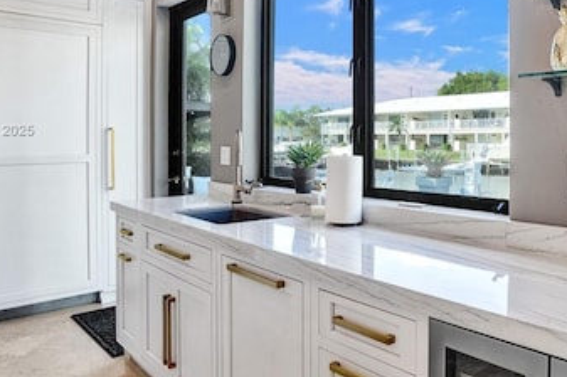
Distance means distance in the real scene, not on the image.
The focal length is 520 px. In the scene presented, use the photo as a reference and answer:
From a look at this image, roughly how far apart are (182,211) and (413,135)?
46.4 inches

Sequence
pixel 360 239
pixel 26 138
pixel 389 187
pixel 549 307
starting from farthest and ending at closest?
pixel 26 138
pixel 389 187
pixel 360 239
pixel 549 307

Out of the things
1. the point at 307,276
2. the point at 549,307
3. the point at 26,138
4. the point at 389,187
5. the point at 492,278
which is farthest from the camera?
the point at 26,138

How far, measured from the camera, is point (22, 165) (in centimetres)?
365

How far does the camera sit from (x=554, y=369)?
3.18ft

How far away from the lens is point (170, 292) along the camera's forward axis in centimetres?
240

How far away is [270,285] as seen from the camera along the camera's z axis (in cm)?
172

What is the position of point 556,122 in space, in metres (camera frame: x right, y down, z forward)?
(0.83, -0.20, 1.49)

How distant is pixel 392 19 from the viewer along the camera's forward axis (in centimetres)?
225

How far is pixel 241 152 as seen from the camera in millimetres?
3044

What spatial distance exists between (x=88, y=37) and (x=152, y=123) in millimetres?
754

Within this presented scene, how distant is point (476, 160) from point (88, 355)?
2.39m

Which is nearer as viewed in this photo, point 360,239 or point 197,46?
point 360,239

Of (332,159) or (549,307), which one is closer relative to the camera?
(549,307)

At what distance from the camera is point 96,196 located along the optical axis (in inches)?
155

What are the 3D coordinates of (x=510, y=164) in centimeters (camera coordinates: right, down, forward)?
(75, -8, 164)

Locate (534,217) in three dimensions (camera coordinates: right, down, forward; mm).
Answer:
(792, 94, 1581)

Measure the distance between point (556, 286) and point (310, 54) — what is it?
75.0 inches

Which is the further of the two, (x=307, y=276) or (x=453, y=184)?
(x=453, y=184)

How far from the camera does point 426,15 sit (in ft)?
6.88

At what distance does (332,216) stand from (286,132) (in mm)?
963

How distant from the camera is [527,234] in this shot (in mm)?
1574

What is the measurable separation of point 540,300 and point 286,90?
6.85 ft
